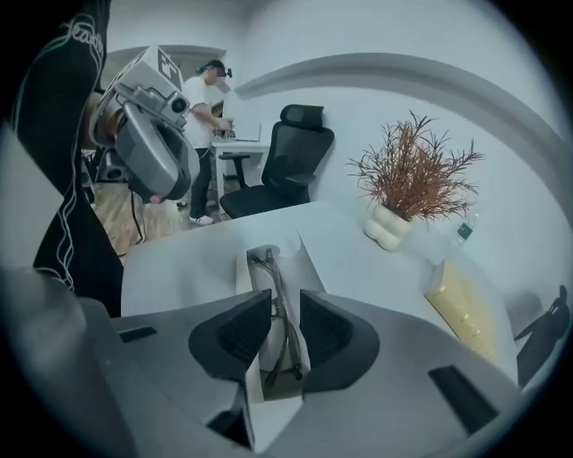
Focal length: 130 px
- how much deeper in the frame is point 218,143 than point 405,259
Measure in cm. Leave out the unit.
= 80.3
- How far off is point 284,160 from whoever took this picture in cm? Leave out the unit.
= 103.7
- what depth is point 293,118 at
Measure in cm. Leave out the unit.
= 87.8
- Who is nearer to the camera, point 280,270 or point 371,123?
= point 280,270
